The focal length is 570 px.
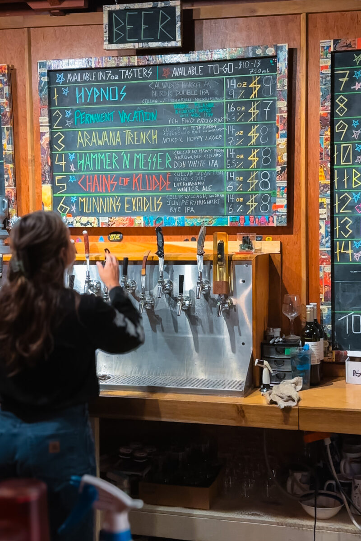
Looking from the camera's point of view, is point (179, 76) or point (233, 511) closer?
point (233, 511)

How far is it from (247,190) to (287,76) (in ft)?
1.93

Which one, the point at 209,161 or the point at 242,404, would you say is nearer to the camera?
the point at 242,404

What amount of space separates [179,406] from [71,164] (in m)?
1.53

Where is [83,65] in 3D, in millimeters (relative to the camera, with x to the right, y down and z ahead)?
(-521, -1105, 3072)

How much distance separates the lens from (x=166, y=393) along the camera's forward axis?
245 cm

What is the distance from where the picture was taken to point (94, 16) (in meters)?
3.05

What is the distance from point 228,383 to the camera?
2.50 m

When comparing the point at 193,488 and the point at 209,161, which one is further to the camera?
the point at 209,161

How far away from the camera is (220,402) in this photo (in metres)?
2.32

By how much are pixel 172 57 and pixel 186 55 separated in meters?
0.07

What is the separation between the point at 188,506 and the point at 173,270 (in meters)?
1.06

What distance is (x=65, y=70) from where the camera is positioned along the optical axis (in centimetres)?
311

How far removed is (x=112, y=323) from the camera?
65.7 inches

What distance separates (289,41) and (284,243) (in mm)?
1020

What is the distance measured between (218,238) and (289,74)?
1.00 metres

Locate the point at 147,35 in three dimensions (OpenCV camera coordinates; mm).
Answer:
(-169, -1213, 2939)

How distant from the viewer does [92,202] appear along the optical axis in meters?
3.14

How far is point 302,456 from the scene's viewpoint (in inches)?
115

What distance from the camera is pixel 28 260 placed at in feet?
5.26

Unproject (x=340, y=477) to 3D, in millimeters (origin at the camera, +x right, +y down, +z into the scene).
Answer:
(752, 972, 2680)
